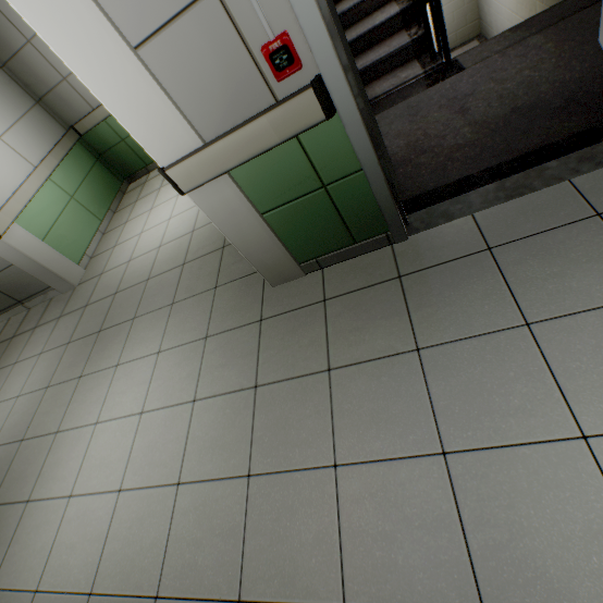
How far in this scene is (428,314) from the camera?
192 centimetres

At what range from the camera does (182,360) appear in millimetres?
2668

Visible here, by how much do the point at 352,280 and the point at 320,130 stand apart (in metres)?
0.96

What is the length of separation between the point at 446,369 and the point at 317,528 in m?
0.94

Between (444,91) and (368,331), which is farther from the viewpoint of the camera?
(444,91)

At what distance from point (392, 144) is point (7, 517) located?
13.9ft

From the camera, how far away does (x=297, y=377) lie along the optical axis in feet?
6.87

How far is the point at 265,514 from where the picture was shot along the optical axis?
5.75 ft

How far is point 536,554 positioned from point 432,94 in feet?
10.6

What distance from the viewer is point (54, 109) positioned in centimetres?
485

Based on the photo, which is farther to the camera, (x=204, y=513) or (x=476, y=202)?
(x=476, y=202)

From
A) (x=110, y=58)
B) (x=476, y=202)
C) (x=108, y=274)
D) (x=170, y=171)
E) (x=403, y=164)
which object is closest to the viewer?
(x=110, y=58)

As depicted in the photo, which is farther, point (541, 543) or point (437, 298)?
point (437, 298)

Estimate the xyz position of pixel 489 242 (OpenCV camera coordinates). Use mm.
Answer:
(1051, -339, 1984)

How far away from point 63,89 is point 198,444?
5.32 metres

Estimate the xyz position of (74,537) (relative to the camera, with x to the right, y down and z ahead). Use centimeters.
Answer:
(-145, 149, 223)

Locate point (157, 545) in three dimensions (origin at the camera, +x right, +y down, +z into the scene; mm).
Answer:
(-789, 1324, 1932)

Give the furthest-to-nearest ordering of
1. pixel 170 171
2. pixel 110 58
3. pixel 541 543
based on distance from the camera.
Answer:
pixel 170 171
pixel 110 58
pixel 541 543

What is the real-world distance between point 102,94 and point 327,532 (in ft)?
7.26

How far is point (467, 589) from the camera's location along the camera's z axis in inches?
50.8

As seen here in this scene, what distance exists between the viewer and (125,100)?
5.06 ft

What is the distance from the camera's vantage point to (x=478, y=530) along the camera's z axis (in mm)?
1358

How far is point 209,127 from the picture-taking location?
168 centimetres
